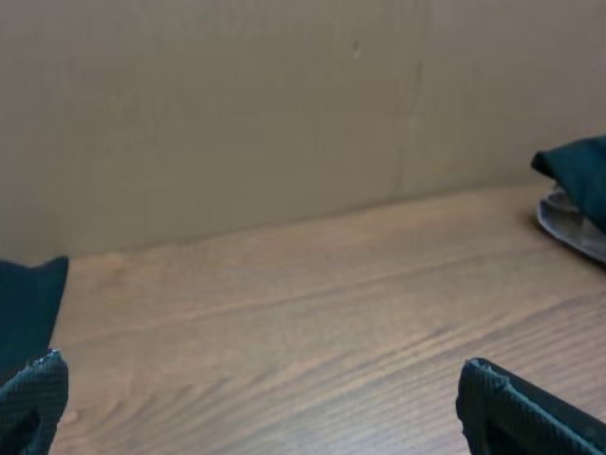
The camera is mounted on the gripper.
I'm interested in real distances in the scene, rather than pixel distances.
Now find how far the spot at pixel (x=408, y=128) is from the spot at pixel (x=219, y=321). 0.38 metres
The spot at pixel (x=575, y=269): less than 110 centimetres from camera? Yes
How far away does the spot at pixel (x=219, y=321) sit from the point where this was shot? Roughly 0.45 metres.
